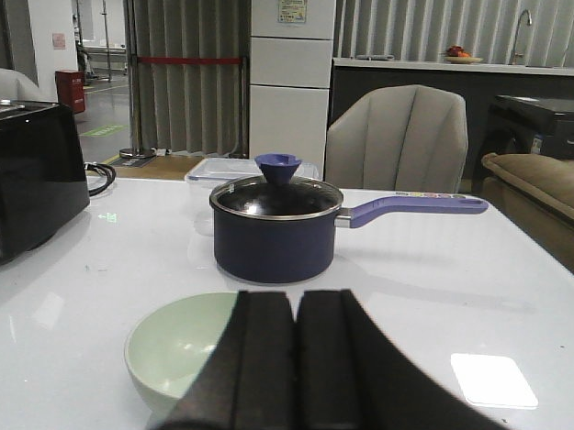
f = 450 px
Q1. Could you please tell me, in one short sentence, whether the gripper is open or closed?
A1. The gripper looks closed, or very nearly so.

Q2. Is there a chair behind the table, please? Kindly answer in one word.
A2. Yes

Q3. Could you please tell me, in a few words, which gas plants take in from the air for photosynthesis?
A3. Carbon dioxide

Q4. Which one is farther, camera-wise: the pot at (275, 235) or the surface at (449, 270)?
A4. My answer is the surface at (449, 270).

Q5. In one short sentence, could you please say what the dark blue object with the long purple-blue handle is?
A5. It is a cooking pot with a lid.

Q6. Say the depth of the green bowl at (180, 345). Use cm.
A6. Maybe 41.9 centimeters.

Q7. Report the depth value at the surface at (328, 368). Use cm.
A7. 9.2 centimeters or so.

